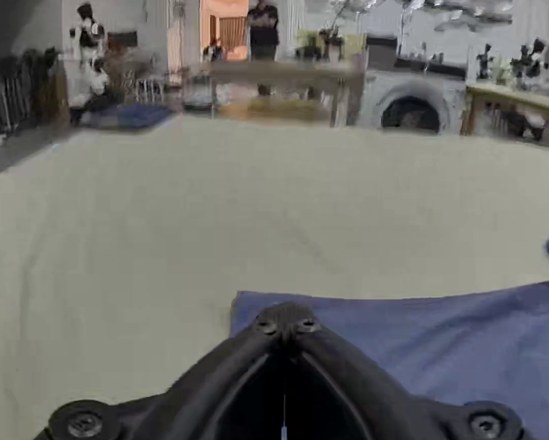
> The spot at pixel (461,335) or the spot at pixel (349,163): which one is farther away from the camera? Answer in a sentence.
For the spot at pixel (461,335) versus the spot at pixel (349,163), the deeper object is the spot at pixel (349,163).
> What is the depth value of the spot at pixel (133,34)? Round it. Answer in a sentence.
From where the picture was taken, the spot at pixel (133,34) is about 422 cm away.
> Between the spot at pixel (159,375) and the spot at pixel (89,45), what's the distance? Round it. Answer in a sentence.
The vector from the spot at pixel (159,375) to the spot at pixel (89,45) has a length of 382 cm.
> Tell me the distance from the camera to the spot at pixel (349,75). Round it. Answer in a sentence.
Relative to the camera, the spot at pixel (349,75) sits at a depth of 135 cm.
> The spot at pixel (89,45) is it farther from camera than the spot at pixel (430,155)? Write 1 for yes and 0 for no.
1
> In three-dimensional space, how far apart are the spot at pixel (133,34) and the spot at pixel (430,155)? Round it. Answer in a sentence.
distance from the spot at pixel (133,34) to the spot at pixel (430,155) is roughly 566 cm
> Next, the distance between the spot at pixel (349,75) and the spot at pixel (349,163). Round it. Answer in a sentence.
The distance separating the spot at pixel (349,75) and the spot at pixel (349,163) is roughly 97 cm.
